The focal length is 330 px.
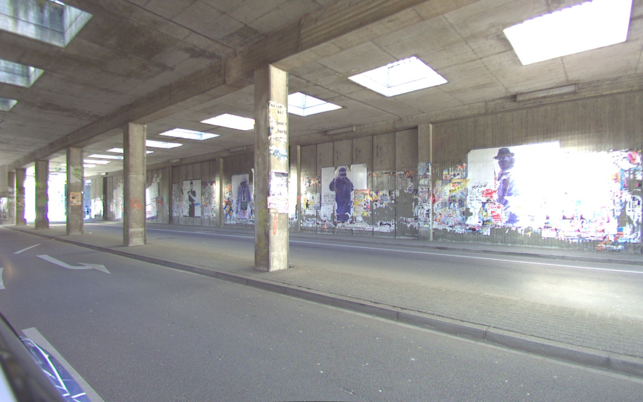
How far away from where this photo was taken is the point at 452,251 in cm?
1115

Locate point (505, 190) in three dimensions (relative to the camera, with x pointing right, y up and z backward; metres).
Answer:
(6.42, 0.31, -11.38)

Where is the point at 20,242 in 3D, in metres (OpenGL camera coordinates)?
(-12.99, -1.79, -14.67)

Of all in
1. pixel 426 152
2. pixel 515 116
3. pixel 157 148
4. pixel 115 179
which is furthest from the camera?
pixel 115 179

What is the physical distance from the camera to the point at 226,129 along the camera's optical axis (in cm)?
1529

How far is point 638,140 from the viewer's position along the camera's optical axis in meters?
9.24

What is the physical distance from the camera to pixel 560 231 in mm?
10373

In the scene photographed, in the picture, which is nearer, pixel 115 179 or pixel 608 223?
pixel 608 223

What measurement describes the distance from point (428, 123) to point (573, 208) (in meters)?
5.43

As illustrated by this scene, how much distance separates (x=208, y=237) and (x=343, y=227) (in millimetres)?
6840

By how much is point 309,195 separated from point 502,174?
883cm

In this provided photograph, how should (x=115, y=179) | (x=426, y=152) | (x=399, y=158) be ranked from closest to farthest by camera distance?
(x=426, y=152)
(x=399, y=158)
(x=115, y=179)

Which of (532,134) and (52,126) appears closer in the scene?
(532,134)

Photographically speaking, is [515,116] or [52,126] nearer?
[515,116]

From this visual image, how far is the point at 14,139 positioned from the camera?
55.5 feet

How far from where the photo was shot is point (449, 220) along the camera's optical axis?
41.3 ft

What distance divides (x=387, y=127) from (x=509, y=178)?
501 cm

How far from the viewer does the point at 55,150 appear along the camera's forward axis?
17516 mm

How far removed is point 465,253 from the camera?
10263mm

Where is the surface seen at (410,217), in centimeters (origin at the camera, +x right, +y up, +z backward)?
(381, -72, -1362)

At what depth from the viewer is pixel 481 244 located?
38.5 ft

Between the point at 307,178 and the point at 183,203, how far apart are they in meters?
13.0

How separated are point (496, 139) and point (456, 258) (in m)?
4.94
